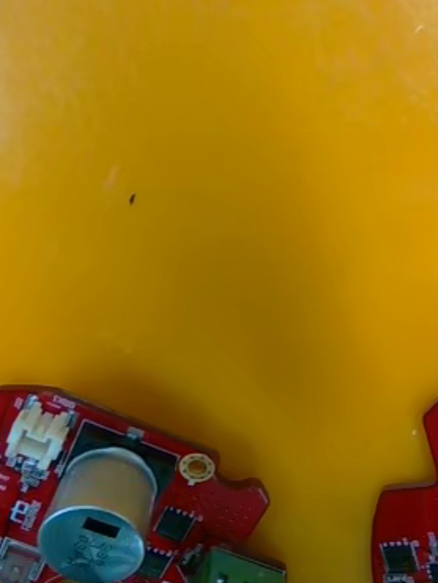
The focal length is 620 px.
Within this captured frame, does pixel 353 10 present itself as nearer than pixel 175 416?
Yes

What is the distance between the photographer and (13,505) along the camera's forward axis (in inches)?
4.32

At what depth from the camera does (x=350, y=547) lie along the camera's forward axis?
4.42 inches

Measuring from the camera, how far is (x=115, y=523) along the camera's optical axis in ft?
0.309

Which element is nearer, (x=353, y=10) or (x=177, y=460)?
(x=353, y=10)

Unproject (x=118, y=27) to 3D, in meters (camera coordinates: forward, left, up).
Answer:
(0.091, 0.014, 0.038)

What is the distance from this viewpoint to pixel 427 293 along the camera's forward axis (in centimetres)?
9.4

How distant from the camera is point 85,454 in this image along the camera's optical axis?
0.105 meters

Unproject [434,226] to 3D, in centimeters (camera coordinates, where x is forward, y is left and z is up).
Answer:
(9.1, -3.2, 1.0)

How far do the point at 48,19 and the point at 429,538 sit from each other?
0.340 ft

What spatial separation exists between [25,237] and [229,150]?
0.037 meters

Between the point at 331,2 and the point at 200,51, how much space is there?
1.9 centimetres

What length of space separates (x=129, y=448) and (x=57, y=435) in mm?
12

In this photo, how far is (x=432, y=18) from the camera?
82 mm

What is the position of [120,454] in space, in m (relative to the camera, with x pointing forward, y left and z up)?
(0.105, 0.016, -0.028)

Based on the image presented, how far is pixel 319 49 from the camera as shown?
86 mm

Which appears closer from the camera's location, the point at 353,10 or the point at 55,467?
the point at 353,10

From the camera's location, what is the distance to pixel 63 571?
9.8 centimetres

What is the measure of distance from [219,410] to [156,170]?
4.2 cm

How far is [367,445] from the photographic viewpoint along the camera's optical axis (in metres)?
0.105
